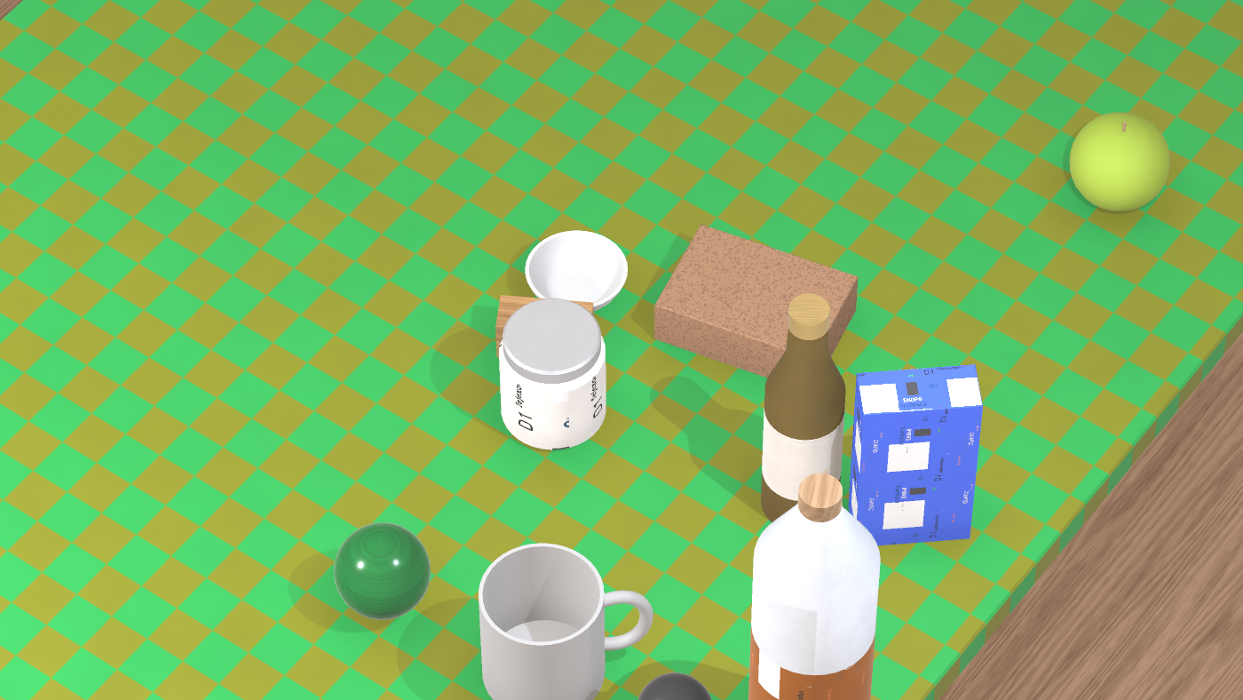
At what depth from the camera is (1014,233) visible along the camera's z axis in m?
3.500

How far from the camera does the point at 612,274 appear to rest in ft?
11.348

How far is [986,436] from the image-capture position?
3369mm

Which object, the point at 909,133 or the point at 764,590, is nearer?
the point at 764,590

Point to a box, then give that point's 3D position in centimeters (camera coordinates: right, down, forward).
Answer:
[745,300], at (9.7, -3.9, 340.0)

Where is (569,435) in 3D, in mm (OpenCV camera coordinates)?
(-40, 66, 3344)

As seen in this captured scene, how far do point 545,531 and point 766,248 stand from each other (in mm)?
304

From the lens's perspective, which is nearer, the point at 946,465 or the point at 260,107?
the point at 946,465

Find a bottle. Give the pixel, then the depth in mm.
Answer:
(814, 600), 2977 mm

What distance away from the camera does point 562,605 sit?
3.237 meters

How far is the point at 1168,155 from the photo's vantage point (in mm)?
3486

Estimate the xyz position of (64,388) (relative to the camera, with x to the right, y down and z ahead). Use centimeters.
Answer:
(-43.7, 3.0, 340.2)

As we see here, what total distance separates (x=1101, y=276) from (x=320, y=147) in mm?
645

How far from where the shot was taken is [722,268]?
11.223 ft

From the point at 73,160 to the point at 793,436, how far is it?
2.296 feet

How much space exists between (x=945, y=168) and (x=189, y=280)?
62.1 centimetres

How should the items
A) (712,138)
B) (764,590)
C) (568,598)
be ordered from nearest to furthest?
(764,590), (568,598), (712,138)

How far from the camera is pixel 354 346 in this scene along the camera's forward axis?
342.8 cm

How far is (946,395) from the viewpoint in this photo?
10.450ft
